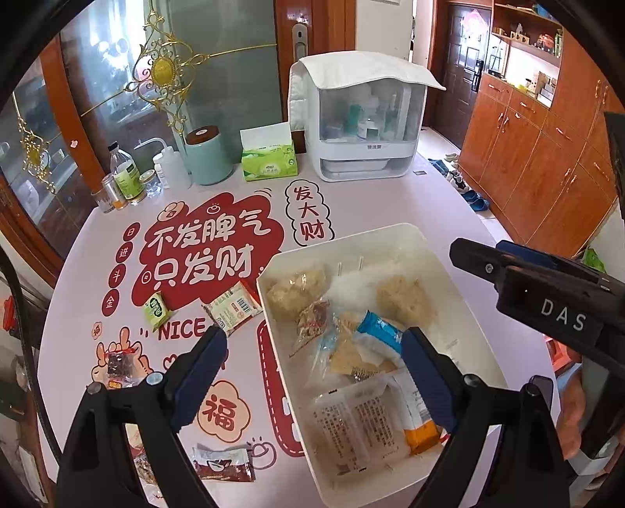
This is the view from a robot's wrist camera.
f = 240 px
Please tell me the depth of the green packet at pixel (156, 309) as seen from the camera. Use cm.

I'd estimate 34 centimetres.

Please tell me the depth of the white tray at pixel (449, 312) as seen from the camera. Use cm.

I'd estimate 29 centimetres.

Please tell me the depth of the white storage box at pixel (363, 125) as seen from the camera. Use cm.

I'd estimate 43 centimetres.

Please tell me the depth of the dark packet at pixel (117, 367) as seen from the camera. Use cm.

I'd estimate 27 centimetres.

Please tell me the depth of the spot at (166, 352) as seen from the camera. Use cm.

I'd estimate 31 centimetres.

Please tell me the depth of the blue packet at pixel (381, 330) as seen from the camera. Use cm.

I'd estimate 28 centimetres.

